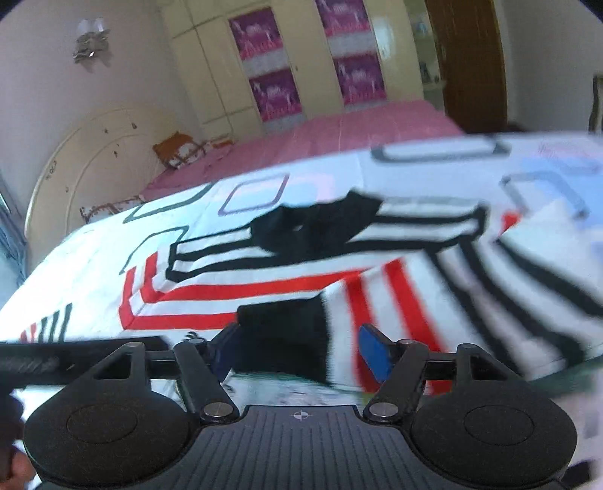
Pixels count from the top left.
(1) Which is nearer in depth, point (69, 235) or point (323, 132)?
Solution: Point (69, 235), I think.
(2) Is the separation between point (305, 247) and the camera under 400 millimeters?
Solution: yep
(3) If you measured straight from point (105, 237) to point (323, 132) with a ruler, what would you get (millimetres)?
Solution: approx 1241 millimeters
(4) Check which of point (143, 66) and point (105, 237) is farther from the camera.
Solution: Point (143, 66), I'd say.
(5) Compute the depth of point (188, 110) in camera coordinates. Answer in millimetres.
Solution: 2109 millimeters or so.
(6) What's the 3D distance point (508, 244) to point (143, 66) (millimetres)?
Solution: I'd say 2426 millimeters.
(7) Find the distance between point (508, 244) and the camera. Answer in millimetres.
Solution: About 200 millimeters from the camera.
